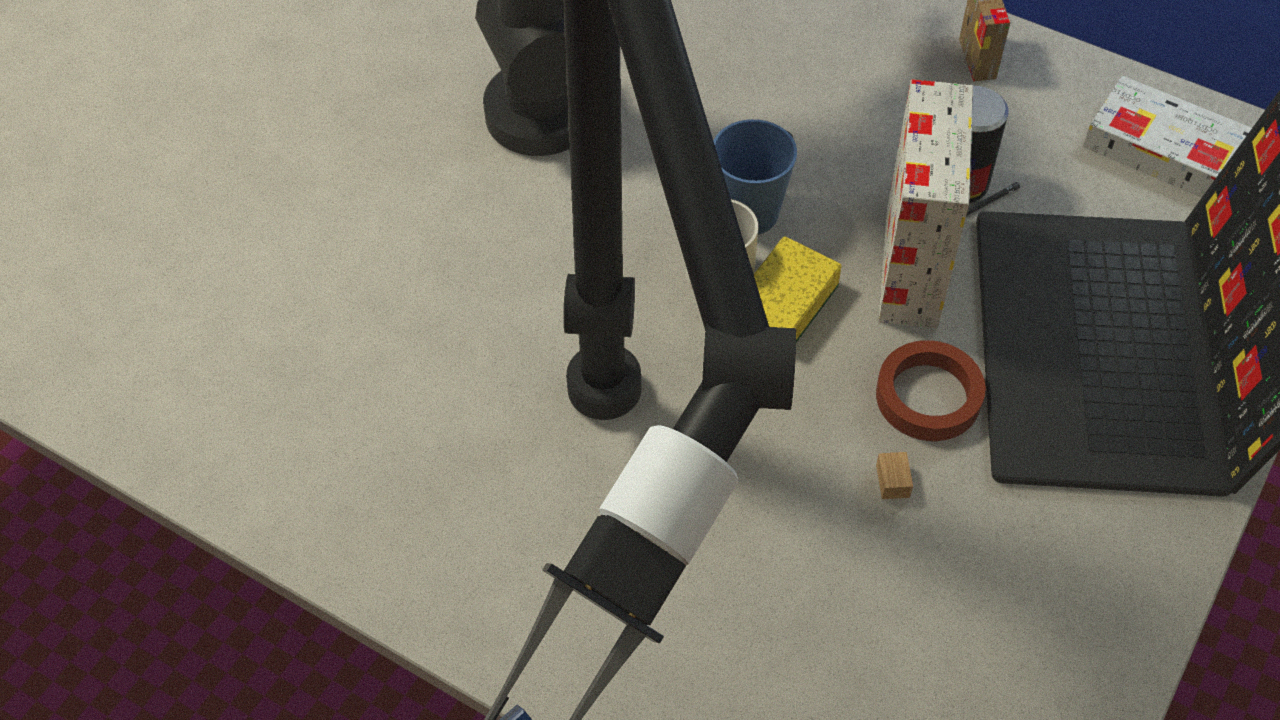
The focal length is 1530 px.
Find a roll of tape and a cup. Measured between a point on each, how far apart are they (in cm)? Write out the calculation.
Roll of tape: pixel (941, 360), depth ≈ 154.4 cm
Cup: pixel (757, 161), depth ≈ 165.4 cm
Gap in the image plane ≈ 27.8 cm
Depth gap = 165.4 − 154.4 = 11.0 cm
Distance = √(gap in the image plane² + depth gap²) = √(27.8² + 11.0²) = 29.9 cm
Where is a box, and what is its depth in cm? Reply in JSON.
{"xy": [984, 37], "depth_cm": 172.6}
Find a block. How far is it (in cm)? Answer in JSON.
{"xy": [894, 475], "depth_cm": 145.9}
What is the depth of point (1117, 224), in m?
1.643
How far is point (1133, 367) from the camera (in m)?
1.536
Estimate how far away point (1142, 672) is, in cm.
136.6
